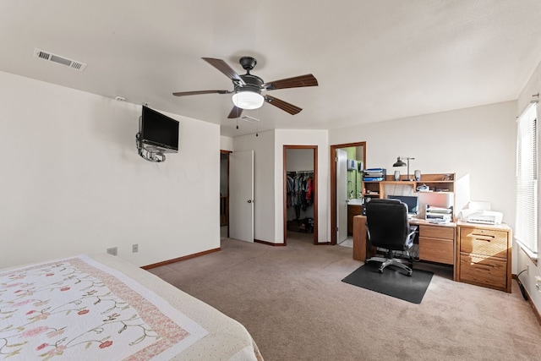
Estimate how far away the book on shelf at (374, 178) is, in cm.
422.1
